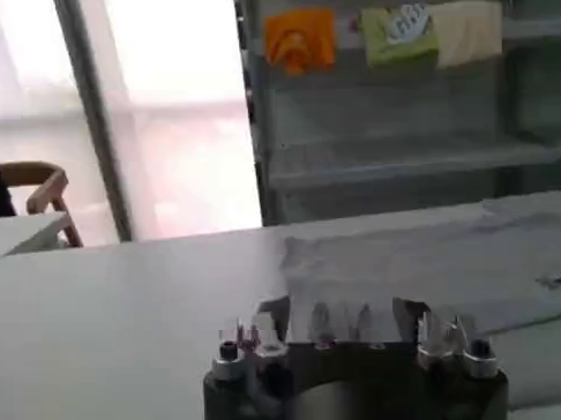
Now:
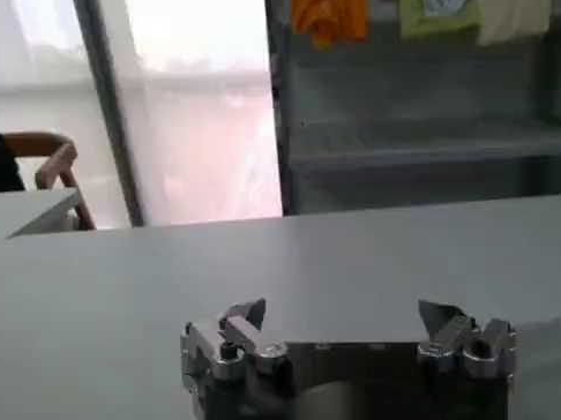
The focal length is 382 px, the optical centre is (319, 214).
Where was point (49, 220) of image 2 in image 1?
[40, 240]
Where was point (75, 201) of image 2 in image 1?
[65, 223]
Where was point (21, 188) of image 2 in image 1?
[13, 214]
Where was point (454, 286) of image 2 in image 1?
[393, 280]
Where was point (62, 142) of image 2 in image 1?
[53, 170]
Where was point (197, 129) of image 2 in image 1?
[184, 153]
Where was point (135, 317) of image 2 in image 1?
[117, 317]
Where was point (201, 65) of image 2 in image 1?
[186, 92]
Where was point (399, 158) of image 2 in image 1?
[372, 174]
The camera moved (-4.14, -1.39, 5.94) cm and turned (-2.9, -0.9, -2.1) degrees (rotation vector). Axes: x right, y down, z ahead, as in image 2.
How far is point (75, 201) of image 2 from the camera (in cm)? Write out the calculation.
Same point in image 1: (65, 223)
Lens distortion: small
Corrected for the turn = (65, 223) rotated by (2.9, 0.9, 2.1) degrees = (74, 195)
Disparity in y = 195 - 201 = -6 px, too small to triangulate
Depth by eye ≈ 65.5 cm
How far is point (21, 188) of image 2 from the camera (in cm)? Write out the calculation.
Same point in image 1: (13, 214)
Lens distortion: small
Corrected for the turn = (13, 214) rotated by (2.9, 0.9, 2.1) degrees = (23, 184)
Disparity in y = 184 - 188 = -4 px, too small to triangulate
Depth by eye ≈ 136.6 cm
